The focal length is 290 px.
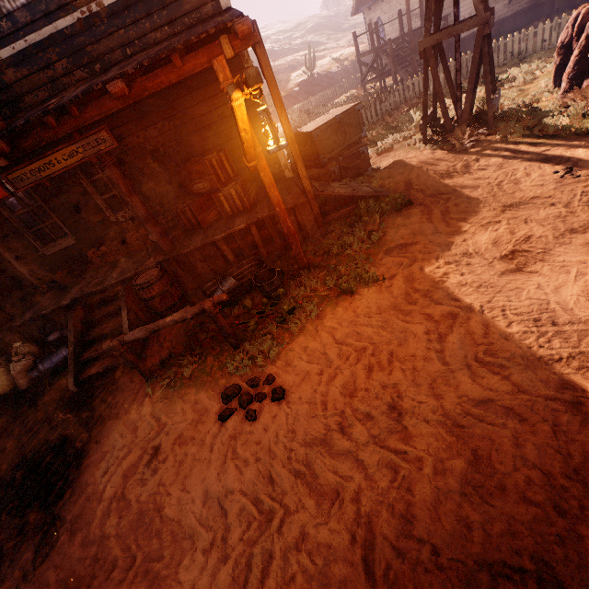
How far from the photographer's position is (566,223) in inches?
162

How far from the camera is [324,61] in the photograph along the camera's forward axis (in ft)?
114

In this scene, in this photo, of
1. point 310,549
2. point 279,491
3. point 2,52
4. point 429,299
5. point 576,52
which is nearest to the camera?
point 310,549

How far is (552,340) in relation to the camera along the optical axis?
2.95 m

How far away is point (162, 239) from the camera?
587 centimetres

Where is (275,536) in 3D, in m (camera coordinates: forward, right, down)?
(2.50, -0.16, 2.05)

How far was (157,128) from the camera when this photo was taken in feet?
20.9

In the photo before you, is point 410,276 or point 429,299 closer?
point 429,299

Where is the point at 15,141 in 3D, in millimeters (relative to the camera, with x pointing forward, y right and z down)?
(4469, -4238, -2325)

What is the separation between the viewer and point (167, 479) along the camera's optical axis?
328 cm

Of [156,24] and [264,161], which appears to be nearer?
[264,161]

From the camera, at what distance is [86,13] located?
208 inches

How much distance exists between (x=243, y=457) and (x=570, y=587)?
2611 mm

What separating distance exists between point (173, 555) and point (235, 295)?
11.9 feet

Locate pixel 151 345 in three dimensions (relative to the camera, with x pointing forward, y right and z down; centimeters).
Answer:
(559, -272, 97)

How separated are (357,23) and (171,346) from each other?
224 feet

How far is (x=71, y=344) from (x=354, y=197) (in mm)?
6659

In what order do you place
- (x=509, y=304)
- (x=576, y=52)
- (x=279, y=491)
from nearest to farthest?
1. (x=279, y=491)
2. (x=509, y=304)
3. (x=576, y=52)

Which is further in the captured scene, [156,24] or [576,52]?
[576,52]

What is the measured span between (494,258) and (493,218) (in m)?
1.13

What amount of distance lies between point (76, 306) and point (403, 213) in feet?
22.3

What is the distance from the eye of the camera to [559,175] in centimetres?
507

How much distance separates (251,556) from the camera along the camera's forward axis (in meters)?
2.46
